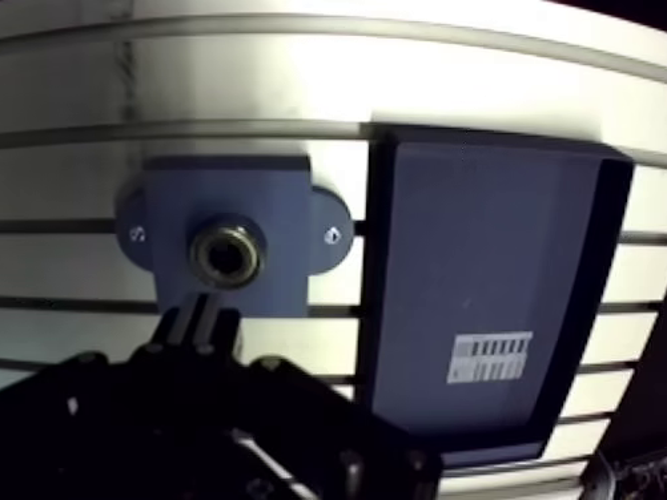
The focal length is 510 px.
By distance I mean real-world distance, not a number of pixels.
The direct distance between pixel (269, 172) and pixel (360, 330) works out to one hundred thirteen millimetres.
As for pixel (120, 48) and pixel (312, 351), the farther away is pixel (312, 351).
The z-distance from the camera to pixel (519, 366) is three hundred millimetres.
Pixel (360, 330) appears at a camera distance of two hundred eighty-six millimetres.
